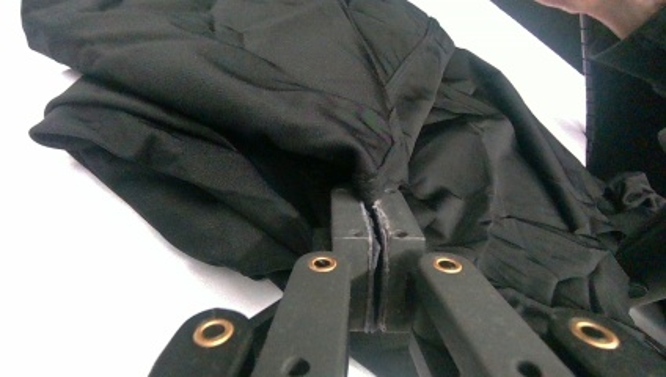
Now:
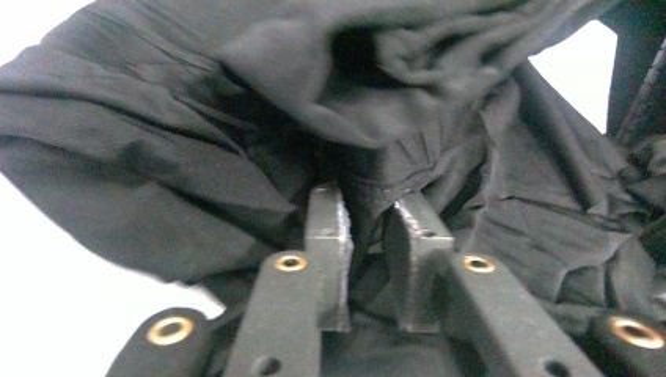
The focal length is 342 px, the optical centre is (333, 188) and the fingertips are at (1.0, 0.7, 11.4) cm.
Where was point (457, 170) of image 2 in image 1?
[468, 189]
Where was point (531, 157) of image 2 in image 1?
[524, 183]
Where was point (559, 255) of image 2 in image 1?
[551, 267]
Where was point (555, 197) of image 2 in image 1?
[545, 217]
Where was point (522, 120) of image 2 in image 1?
[515, 150]
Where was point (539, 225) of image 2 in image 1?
[533, 240]
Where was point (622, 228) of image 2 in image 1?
[602, 246]
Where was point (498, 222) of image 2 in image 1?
[500, 236]
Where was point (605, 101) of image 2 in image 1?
[585, 140]
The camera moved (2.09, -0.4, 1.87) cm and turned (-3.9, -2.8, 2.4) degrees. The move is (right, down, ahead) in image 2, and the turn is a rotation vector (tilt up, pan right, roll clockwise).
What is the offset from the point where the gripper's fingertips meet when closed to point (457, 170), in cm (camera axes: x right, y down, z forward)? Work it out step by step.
In image 1: (468, 189)
Lens distortion: small
With the camera's turn undone = (468, 189) rotated by (3.9, 2.8, -2.4) degrees = (488, 159)
Parallax in x = 488 - 457 = 31 px
Pixels from centre = 488 - 333 = 155 px
Depth = (focal length * move right - pixels from centre * move ahead) / parallax = (342 * 2.09 - 155 * 1.87) / 31 = (714.78 - 289.85) / 31 = 424.93 / 31 = 13.7 cm
Right of the camera = (x - centre x) * depth / focal length = (457 - 333) * 13.7 / 342 = 5.0 cm
Down from the camera = (y - centre y) * depth / focal length = (170 - 188) * 13.7 / 342 = -0.7 cm
Offset = (right, down, depth) - fingertips = (5.0, -0.7, 13.7) - (1.0, 0.7, 11.4) = (4.0, -1.4, 2.3) cm
Between the fingers? no
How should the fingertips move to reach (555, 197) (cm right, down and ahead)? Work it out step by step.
In image 1: (545, 217)
Lens distortion: small, but the point shifts too little to triangulate reliably
Depth by eye ~ 16.6 cm
Right of the camera = (x - centre x) * depth / focal length = (555 - 333) * 16.6 / 342 = 10.8 cm
Down from the camera = (y - centre y) * depth / focal length = (197 - 188) * 16.6 / 342 = 0.4 cm
Offset = (right, down, depth) - fingertips = (10.8, 0.4, 16.6) - (1.0, 0.7, 11.4) = (9.8, -0.3, 5.2) cm
Between the fingers? no
